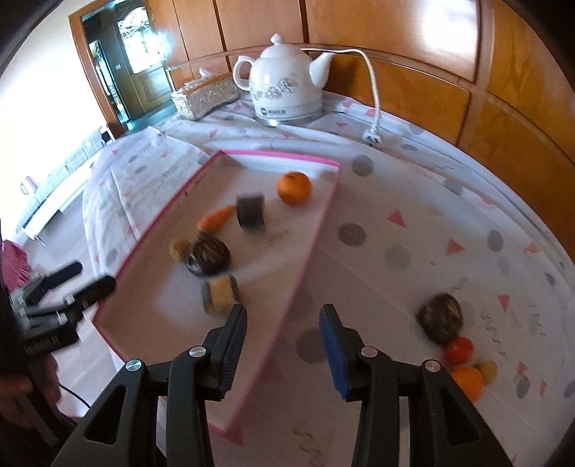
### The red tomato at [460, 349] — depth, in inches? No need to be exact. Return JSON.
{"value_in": 5}

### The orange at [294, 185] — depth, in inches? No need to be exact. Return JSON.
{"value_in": 9}

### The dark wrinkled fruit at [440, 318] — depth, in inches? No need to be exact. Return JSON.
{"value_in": 6}

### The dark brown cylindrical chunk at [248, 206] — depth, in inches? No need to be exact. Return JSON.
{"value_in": 9}

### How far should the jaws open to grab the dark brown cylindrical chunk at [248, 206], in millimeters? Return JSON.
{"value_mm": 29}

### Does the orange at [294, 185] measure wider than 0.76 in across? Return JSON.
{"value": true}

